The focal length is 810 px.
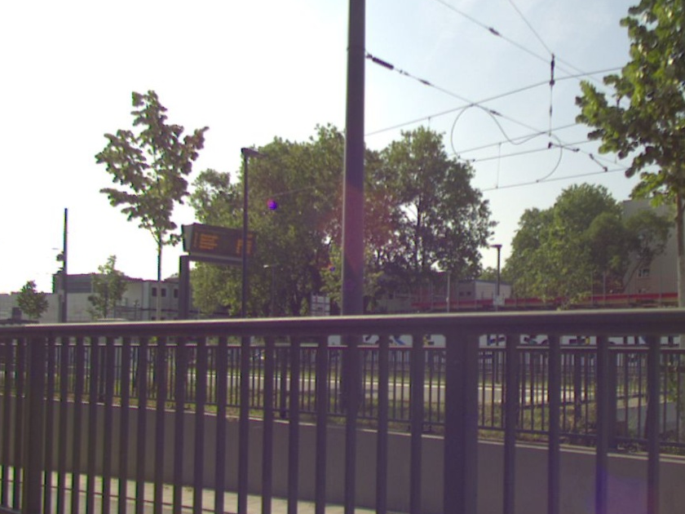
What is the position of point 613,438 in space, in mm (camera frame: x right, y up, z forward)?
(2641, -1708, 7680)

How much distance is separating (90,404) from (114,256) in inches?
1398

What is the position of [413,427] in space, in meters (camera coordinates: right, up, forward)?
(0.89, -2.04, 9.89)

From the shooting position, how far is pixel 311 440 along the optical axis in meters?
10.4

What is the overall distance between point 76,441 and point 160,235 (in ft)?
13.3

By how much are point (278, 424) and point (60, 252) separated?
4413 cm

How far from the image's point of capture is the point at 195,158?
53.8 ft

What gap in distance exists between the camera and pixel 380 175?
7403 cm

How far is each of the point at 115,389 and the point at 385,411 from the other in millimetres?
8861

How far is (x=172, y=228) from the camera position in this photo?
16.5 m

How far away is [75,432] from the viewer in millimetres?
14604

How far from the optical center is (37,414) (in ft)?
51.6

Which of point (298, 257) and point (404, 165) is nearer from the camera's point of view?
point (298, 257)

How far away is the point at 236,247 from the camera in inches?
715

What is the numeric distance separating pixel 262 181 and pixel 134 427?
49139 millimetres

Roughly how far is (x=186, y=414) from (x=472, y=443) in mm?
5282

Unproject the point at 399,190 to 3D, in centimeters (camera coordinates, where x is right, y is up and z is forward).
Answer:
(490, 543, 6947)

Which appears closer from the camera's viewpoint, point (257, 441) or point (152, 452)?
point (257, 441)

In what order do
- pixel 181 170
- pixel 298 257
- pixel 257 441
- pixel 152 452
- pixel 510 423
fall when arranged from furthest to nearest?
1. pixel 298 257
2. pixel 181 170
3. pixel 152 452
4. pixel 257 441
5. pixel 510 423

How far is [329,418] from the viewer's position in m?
10.8

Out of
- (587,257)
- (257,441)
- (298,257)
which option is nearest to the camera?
(257,441)

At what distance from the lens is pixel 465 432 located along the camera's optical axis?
30.8 ft

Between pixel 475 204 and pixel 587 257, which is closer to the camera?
pixel 587 257
